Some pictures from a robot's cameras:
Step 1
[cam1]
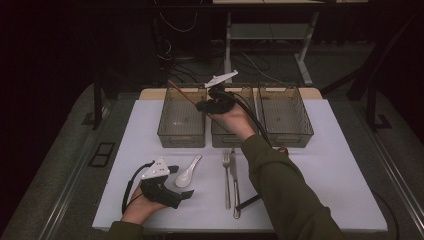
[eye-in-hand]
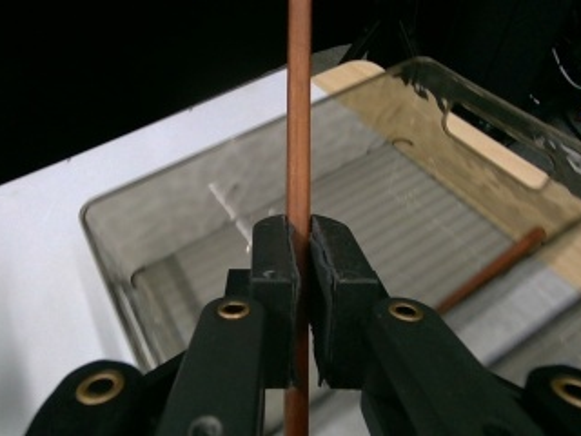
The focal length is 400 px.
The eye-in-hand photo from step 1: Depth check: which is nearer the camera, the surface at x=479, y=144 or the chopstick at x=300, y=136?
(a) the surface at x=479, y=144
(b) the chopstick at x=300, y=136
b
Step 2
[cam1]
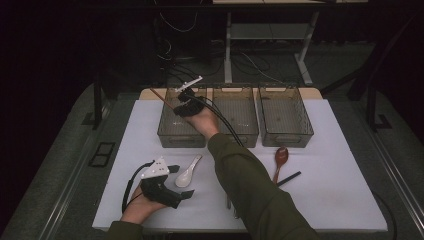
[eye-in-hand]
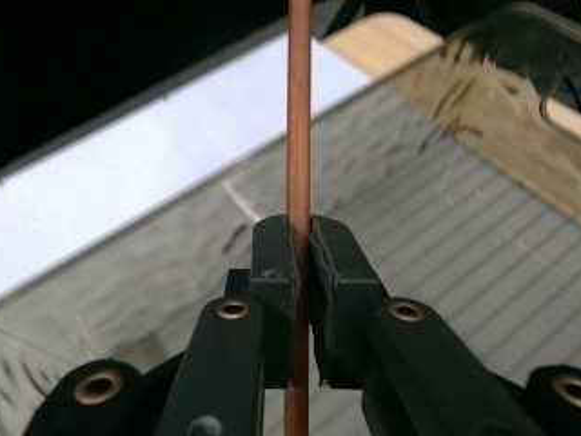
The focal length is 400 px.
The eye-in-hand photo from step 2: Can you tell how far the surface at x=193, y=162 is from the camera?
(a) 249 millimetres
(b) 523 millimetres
a
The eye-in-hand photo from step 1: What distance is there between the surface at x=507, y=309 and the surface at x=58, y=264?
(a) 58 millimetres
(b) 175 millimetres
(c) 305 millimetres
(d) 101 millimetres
c
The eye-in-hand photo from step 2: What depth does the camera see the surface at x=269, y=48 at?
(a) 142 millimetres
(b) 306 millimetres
b
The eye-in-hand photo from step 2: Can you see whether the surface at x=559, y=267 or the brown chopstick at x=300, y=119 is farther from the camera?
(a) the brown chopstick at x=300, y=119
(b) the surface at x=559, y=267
b
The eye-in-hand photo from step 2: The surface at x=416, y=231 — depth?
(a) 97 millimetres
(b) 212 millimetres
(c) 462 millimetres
b
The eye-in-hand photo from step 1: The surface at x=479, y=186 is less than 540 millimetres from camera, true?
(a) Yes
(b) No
a
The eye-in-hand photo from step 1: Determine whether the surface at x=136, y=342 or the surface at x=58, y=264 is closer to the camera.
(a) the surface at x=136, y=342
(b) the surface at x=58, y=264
a
